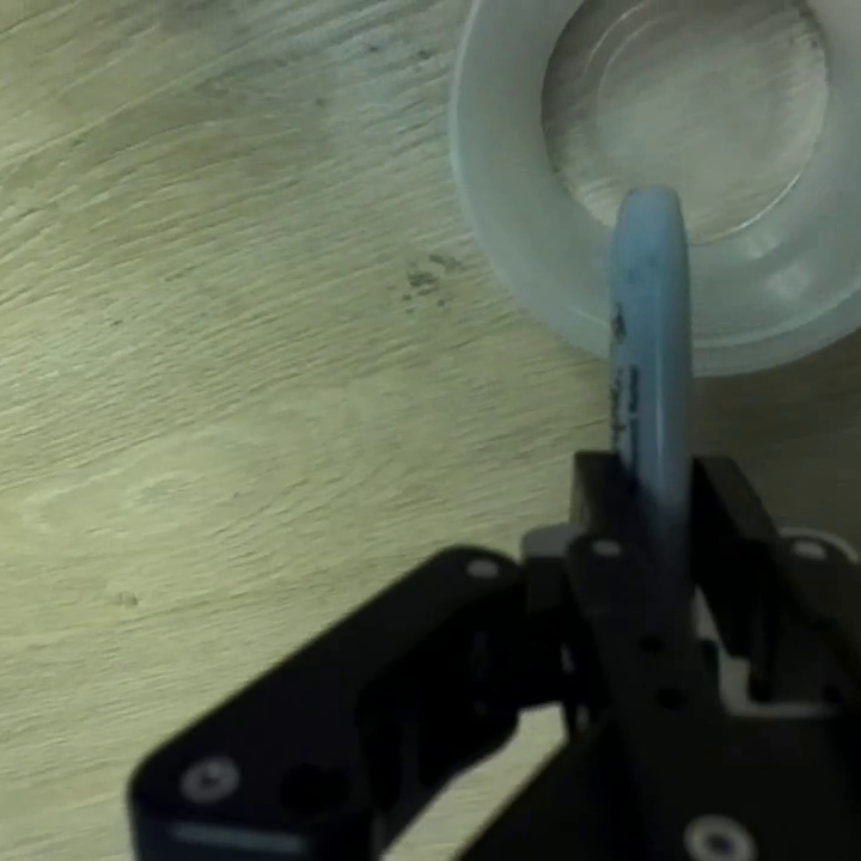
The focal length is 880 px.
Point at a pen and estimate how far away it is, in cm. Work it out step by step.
Position in the image: (648, 299)
Endpoints: (649, 188), (653, 530)
Size in the image = √((653 − 649)² + (530 − 188)²) = 342 px
Real size ≈ 6.6 cm
Distance = focal length × real size ÷ size in the image = 880 × 6.6 ÷ 342 = 17.0 cm
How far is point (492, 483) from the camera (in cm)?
32.0
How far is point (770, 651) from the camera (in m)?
0.126
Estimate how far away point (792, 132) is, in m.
0.261
